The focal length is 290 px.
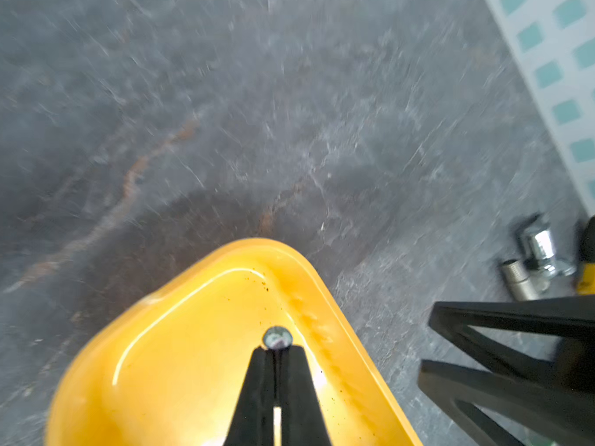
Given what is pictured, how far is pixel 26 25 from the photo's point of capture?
0.660 feet

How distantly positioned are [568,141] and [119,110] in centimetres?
57.0

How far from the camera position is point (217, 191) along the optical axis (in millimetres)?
246

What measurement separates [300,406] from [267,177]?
0.689 feet

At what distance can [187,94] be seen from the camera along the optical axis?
24.4 cm

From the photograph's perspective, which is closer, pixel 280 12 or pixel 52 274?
pixel 52 274

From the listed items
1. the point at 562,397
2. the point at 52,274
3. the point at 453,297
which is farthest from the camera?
the point at 453,297

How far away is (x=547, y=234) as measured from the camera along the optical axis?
359 millimetres

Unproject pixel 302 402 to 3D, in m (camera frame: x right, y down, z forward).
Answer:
(0.001, 0.040, 0.074)

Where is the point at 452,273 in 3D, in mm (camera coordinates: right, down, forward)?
(162, 48, 332)

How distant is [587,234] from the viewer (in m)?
0.417

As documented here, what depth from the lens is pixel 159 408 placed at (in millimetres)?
210

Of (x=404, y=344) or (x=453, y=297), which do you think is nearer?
(x=404, y=344)

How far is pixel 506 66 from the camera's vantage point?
16.68 inches

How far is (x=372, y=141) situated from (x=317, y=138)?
0.209 feet

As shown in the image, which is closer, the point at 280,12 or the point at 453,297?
the point at 280,12

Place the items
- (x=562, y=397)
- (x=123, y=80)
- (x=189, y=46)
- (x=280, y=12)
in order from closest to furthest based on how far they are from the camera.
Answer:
(x=562, y=397) → (x=123, y=80) → (x=189, y=46) → (x=280, y=12)

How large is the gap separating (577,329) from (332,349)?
13.7 cm

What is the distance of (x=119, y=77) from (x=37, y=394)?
0.223 metres

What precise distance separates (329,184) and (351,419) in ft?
0.626

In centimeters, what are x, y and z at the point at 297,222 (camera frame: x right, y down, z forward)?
(-0.1, -0.1, 27.1)

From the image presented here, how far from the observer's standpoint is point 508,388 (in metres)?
0.132

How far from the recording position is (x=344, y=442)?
260 mm
